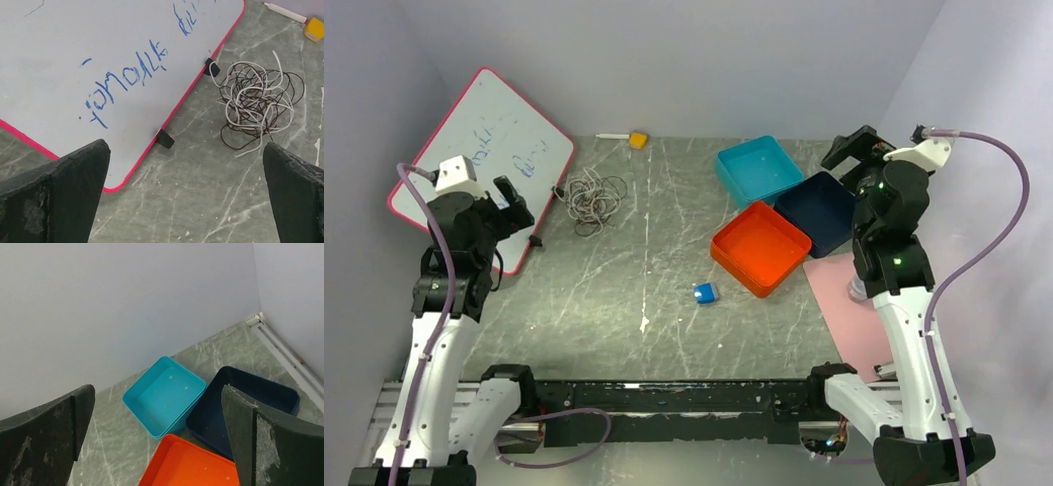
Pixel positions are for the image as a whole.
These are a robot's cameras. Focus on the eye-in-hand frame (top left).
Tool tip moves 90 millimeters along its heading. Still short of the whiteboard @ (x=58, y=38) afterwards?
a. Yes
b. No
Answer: a
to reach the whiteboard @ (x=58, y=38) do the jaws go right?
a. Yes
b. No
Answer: b
